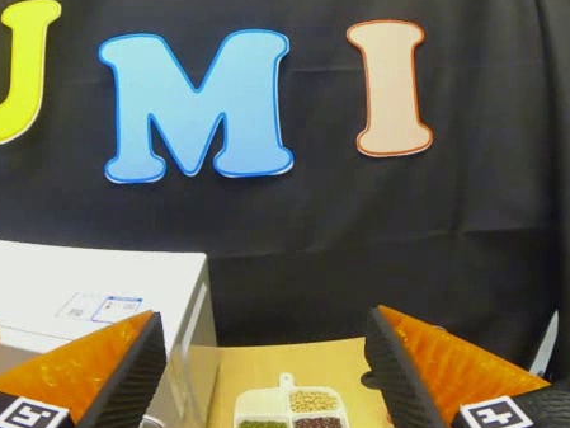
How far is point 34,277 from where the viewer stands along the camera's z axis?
457 mm

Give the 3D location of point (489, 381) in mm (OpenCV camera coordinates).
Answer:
(58, 57, 97)

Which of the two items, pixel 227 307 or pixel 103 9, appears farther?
pixel 227 307

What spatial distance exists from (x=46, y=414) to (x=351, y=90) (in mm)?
712

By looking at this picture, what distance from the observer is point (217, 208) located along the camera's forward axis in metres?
0.722

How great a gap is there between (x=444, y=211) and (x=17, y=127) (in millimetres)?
849

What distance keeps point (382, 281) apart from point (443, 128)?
1.188 ft

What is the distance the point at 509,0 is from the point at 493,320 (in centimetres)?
79.9

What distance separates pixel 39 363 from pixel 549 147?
827 millimetres

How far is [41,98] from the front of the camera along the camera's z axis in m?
0.612

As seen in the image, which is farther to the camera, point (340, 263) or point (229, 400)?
point (340, 263)

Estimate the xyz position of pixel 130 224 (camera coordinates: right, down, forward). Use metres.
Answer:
(-0.282, 0.028, 0.708)

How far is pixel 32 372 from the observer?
0.096 m

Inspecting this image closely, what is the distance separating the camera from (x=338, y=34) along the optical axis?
660 millimetres

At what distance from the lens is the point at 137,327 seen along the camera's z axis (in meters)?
0.137

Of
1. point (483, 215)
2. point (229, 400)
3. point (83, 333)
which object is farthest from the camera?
point (483, 215)

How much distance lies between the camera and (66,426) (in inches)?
2.84

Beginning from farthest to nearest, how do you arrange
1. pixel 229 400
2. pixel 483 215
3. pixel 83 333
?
pixel 483 215 > pixel 229 400 > pixel 83 333

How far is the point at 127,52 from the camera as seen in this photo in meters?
0.617

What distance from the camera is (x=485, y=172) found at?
28.81 inches

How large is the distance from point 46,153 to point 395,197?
663 mm

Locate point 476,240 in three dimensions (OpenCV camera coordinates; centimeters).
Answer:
(39.7, 7.6, 78.0)
